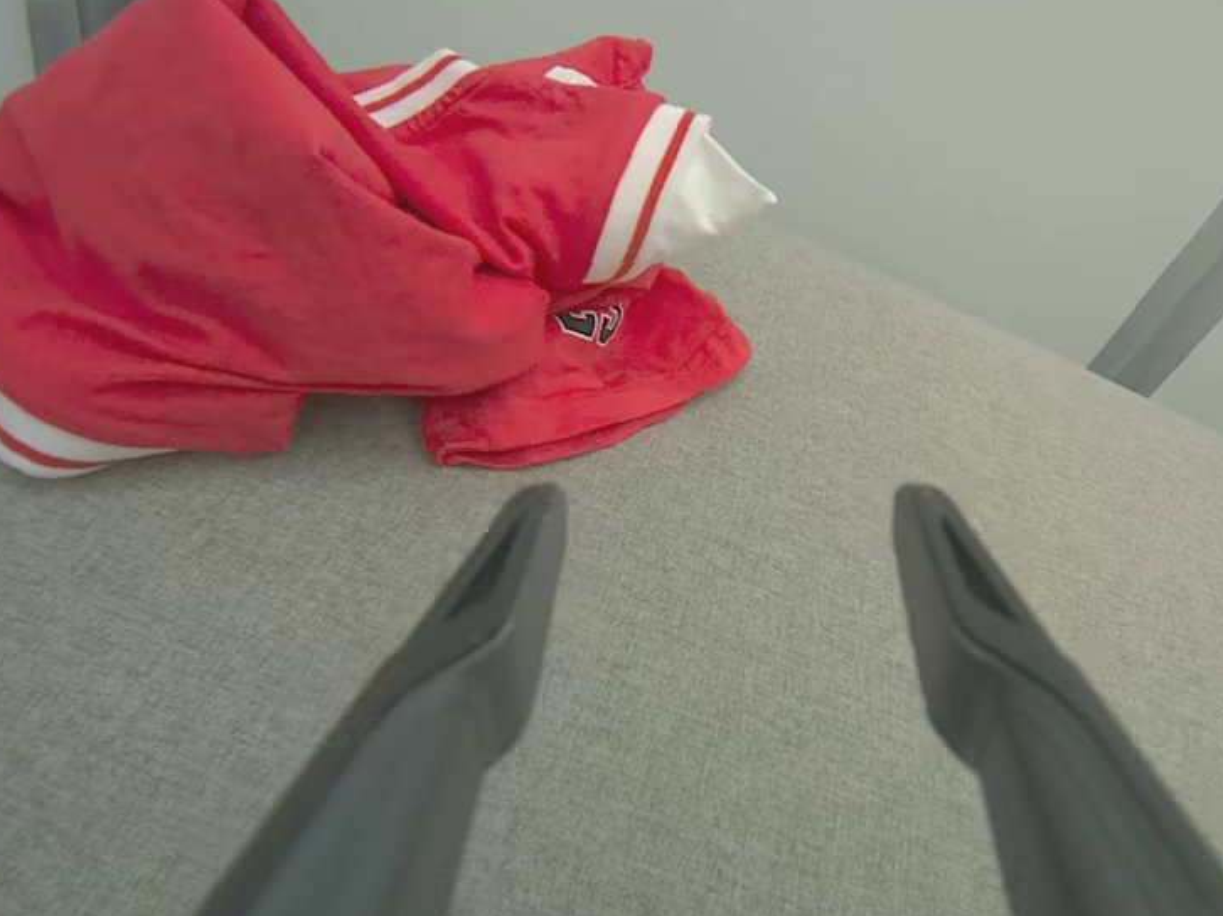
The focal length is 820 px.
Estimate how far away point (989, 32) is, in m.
0.647
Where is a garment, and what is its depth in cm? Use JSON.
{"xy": [267, 256], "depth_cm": 18.5}
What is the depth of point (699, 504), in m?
0.272
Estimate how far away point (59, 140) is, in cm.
19.3
